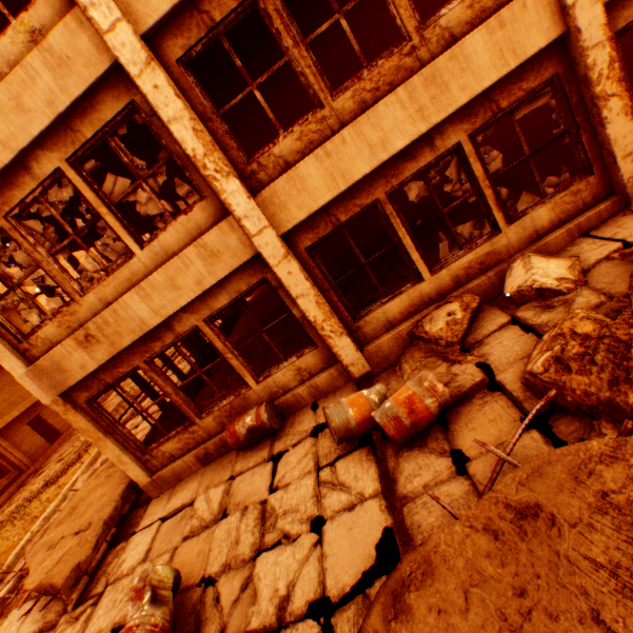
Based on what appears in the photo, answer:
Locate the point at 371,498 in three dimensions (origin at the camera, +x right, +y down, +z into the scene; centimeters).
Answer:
(62, 207, 380)

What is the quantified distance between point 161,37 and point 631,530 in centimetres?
643

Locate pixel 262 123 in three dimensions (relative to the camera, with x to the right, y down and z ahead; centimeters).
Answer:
(-182, -649, 1146)

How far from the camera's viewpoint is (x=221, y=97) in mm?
8311

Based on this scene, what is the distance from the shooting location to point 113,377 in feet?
20.0

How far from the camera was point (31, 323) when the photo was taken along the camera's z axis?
2473 cm

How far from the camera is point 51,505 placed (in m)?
9.93

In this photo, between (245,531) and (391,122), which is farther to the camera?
(391,122)

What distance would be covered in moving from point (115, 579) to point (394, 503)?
4.89 m

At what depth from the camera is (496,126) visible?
11712mm

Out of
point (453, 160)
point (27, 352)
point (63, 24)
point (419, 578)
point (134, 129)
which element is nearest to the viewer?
point (419, 578)

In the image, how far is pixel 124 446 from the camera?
21.8ft

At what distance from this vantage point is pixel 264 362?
843cm

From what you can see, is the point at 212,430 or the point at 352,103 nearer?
the point at 352,103

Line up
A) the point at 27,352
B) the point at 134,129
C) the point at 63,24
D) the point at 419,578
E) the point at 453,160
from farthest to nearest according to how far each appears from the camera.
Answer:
the point at 453,160, the point at 134,129, the point at 27,352, the point at 63,24, the point at 419,578

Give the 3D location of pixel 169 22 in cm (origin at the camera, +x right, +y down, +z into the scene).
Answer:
(-191, -380, 440)

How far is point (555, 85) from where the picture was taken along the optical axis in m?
4.82

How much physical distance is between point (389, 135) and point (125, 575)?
7.83 meters

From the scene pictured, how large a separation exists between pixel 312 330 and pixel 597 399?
3.91m

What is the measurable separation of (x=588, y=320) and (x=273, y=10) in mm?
5234

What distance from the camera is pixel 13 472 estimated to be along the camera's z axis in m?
18.6

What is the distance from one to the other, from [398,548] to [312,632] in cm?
105

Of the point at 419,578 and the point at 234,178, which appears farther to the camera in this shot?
the point at 234,178
